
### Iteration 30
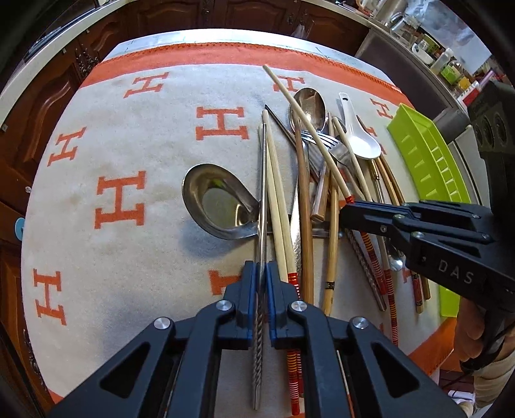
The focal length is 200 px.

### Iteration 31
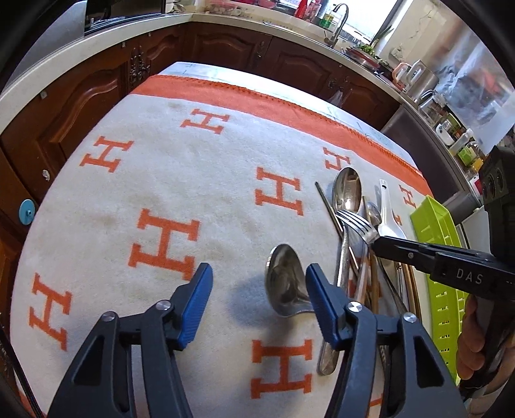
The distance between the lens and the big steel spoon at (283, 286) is 10.4cm.
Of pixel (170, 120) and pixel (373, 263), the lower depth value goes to pixel (373, 263).

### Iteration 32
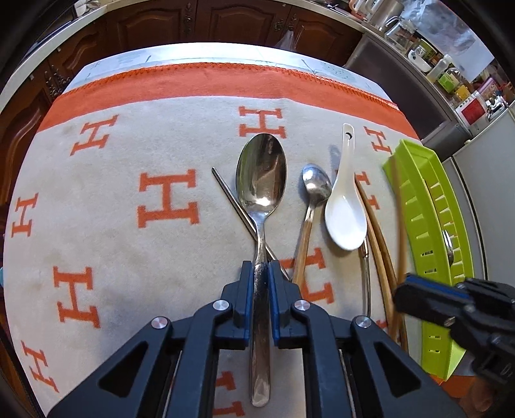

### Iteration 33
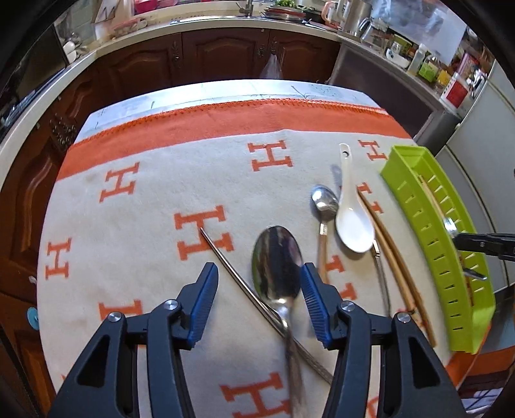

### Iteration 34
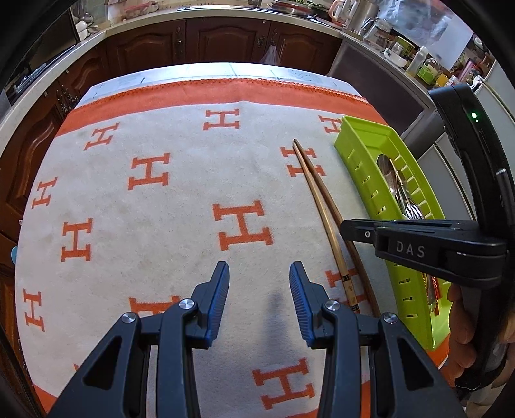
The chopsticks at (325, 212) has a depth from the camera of 19.2cm.
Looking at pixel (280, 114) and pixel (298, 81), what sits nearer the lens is pixel (280, 114).
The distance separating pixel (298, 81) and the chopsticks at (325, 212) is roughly 31.7cm.

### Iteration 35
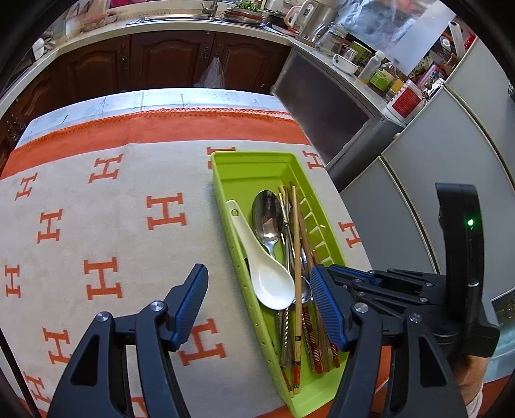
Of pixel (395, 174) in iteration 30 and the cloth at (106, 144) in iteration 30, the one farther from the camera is pixel (395, 174) in iteration 30.
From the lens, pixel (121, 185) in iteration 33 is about 17.6cm away.
